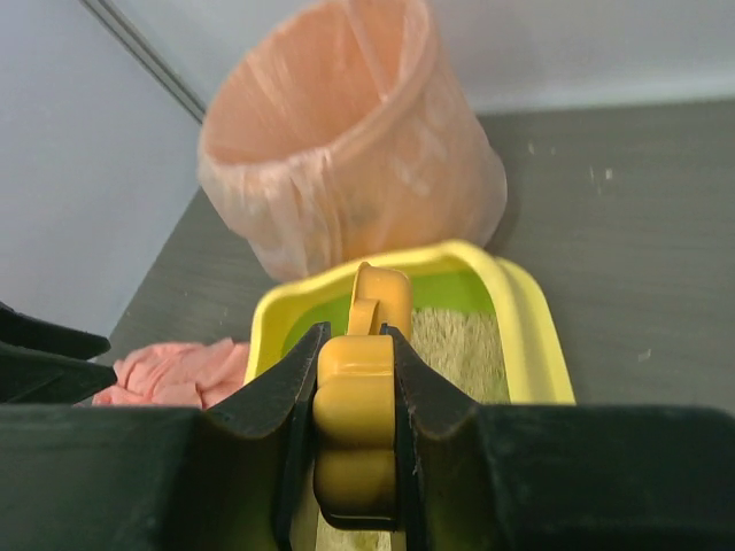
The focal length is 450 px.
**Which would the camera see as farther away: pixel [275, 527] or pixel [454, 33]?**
Pixel [454, 33] lies farther out.

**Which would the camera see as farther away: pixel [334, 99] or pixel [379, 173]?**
Pixel [334, 99] lies farther out.

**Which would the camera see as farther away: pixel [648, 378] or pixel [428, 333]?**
Pixel [428, 333] lies farther out.

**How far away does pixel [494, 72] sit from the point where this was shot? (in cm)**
About 58.8 centimeters from the camera.

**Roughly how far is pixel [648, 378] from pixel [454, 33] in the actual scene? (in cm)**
Straight line: 45.2 centimeters.

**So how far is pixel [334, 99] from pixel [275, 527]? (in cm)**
50.4 centimeters or so.

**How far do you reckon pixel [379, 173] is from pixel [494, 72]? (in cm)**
Looks like 34.0 centimeters.

